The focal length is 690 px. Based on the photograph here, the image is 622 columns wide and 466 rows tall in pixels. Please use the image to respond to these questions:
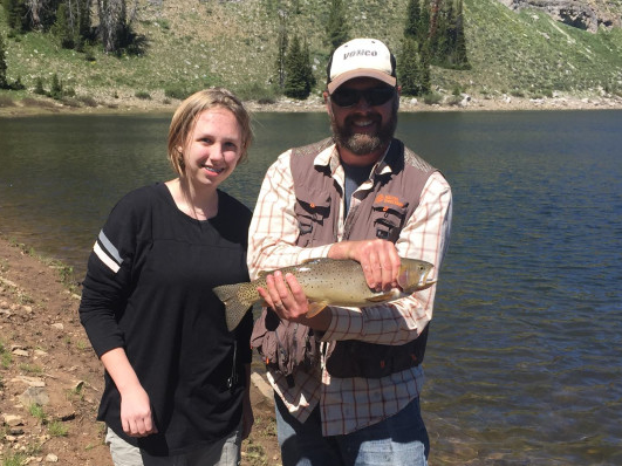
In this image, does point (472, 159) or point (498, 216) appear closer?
point (498, 216)

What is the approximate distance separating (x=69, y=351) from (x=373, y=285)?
23.2 ft

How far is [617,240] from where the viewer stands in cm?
2178

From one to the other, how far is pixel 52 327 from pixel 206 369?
22.8 feet

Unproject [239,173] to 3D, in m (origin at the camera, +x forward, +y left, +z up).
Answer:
(32.01, 3.34, 2.75)

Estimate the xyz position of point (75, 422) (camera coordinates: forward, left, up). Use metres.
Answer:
(6.69, 2.37, -1.90)

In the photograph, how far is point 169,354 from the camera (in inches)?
140

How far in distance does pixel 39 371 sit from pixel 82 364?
3.06 ft

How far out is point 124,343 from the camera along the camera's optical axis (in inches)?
140

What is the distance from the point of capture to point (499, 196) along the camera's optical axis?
2894 cm

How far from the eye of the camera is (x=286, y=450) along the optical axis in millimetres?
3715

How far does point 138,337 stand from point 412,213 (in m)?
1.55

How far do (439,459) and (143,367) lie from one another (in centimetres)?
562

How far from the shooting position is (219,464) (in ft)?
12.5

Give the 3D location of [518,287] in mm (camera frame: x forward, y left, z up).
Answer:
(16262, -4728, -1260)

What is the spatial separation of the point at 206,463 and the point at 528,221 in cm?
2180

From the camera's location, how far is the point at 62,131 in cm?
4913

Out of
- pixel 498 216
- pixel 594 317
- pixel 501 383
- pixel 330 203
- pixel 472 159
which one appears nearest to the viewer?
pixel 330 203

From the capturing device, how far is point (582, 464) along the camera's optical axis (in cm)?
848

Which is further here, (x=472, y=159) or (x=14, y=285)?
(x=472, y=159)

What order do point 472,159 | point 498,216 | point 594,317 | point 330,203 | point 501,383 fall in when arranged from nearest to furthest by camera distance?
point 330,203 → point 501,383 → point 594,317 → point 498,216 → point 472,159

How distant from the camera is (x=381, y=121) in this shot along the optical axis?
11.5ft

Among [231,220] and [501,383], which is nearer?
[231,220]
